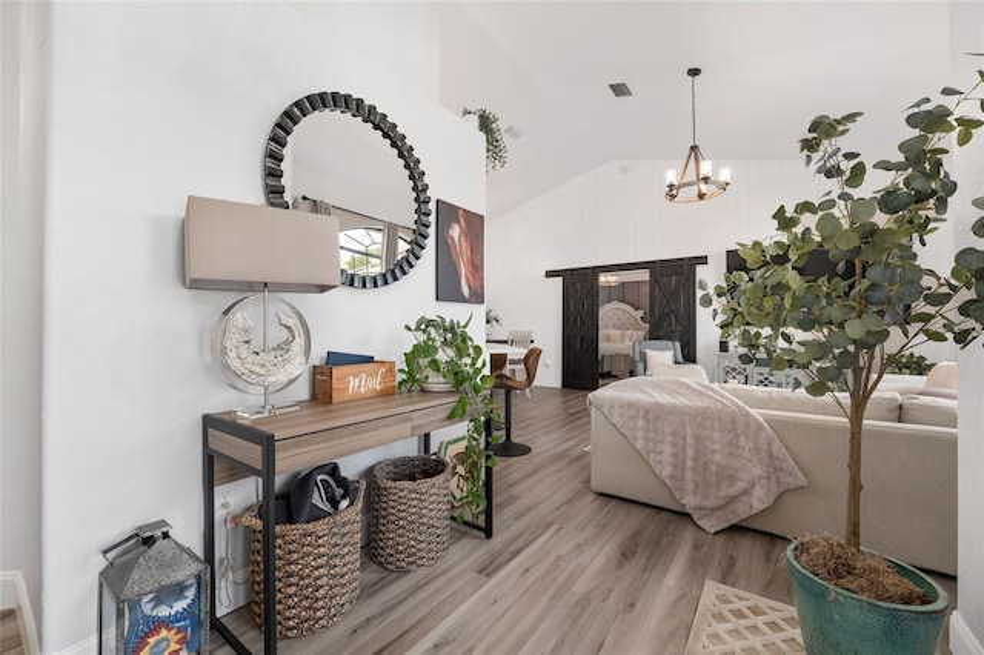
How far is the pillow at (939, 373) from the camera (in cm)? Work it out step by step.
Opposite edges: (925, 382), (957, 382)
True span: about 23.9 cm
Apparent span = 957 - 925 = 32 px
Focal length: about 420 px
Distance from the camera = focal length * true span / apparent span = 420 * 23.9 / 32 = 313.7 cm
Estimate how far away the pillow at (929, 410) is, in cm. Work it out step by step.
Opposite edges: (900, 408), (957, 414)
True span: about 27.7 cm
Apparent span = sqrt((957 - 900)^2 + (414 - 408)^2) = 57 px
Distance from the camera = focal length * true span / apparent span = 420 * 27.7 / 57 = 204.1 cm
